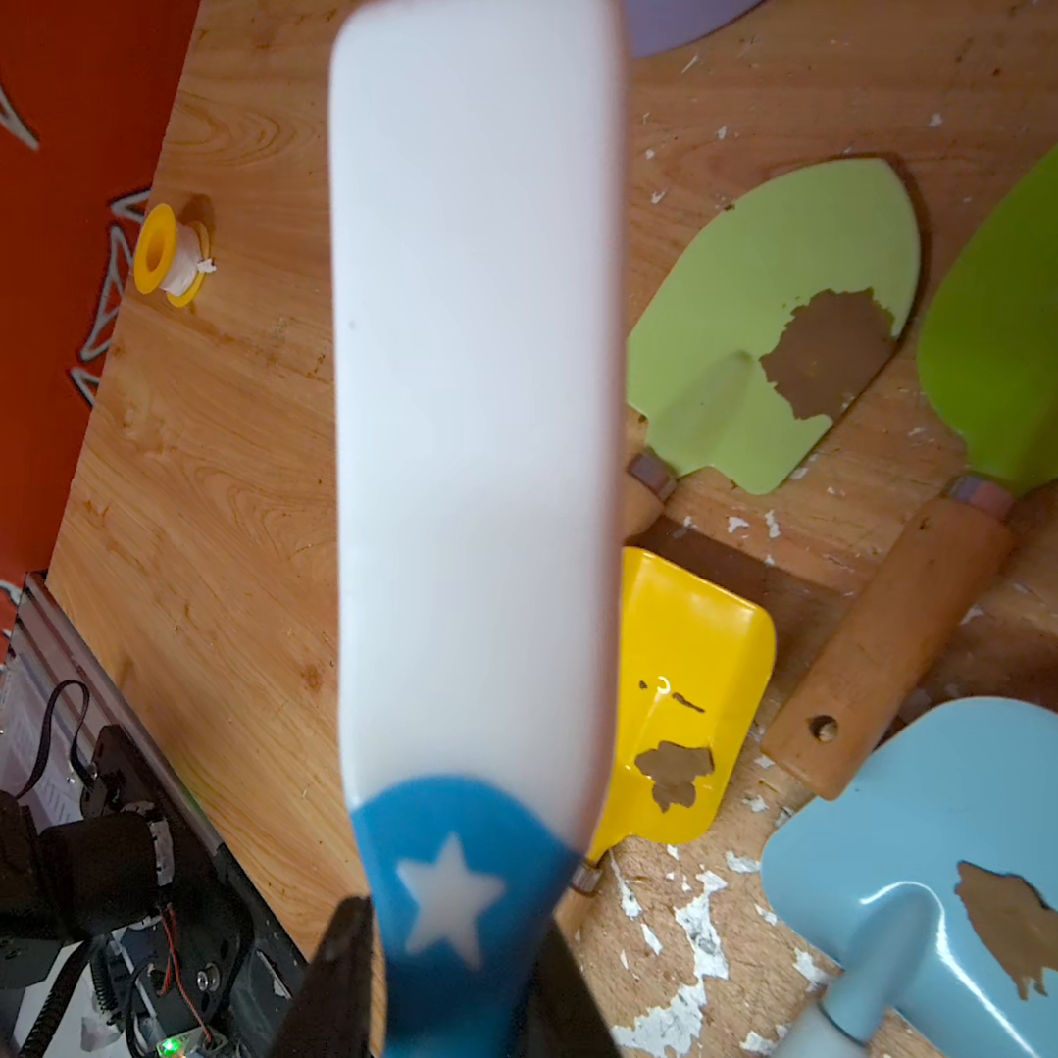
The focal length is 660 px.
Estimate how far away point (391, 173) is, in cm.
6.2
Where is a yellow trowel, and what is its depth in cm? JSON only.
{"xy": [682, 685], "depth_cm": 22.4}
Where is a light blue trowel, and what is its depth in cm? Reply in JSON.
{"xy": [950, 849], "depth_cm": 17.6}
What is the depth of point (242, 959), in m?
0.367
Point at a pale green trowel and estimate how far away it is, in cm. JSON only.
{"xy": [776, 339], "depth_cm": 22.1}
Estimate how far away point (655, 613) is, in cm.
22.6
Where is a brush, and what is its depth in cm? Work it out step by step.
Position in the image: (470, 391)
Edges: (339, 571), (619, 571)
Size in pixels = 619 − 339 = 280 px
Physical size ≈ 2.8 cm
Distance = focal length × physical size / size in pixels = 660 × 2.8 / 280 = 6.6 cm
